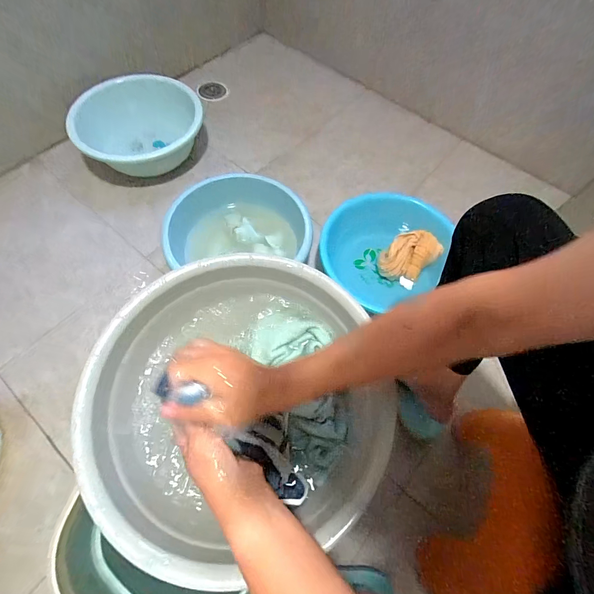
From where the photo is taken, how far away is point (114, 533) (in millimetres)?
287

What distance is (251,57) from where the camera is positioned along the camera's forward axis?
0.951 m

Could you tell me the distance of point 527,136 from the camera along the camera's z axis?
0.918 meters

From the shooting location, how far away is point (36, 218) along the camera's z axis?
0.827m

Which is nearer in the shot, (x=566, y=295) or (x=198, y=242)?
(x=566, y=295)

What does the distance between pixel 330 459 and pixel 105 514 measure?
0.230 meters

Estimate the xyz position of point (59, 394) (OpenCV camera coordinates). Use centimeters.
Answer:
(-49.6, 20.3, 66.2)

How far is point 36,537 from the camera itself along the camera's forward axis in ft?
1.852

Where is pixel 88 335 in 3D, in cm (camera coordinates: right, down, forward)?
(-46.3, 8.5, 70.5)

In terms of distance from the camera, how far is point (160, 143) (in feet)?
2.924

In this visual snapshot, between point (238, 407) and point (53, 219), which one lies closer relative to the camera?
point (238, 407)

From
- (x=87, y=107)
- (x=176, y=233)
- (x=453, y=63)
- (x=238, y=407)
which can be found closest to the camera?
(x=238, y=407)

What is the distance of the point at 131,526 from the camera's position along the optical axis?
0.295 metres

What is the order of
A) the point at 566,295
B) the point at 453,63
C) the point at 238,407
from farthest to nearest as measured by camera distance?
the point at 453,63
the point at 238,407
the point at 566,295

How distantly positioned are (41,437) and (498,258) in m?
0.884

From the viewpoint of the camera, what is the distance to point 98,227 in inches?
32.09

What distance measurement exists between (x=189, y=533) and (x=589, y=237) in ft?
1.410

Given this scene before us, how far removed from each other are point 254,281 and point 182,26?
869 millimetres

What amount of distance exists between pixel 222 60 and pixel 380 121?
0.537 m

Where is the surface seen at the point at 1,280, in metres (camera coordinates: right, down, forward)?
(-0.706, -0.039, 0.757)

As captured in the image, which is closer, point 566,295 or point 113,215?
point 566,295

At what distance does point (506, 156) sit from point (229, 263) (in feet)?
3.293

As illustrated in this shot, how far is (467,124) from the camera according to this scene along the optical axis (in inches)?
39.69
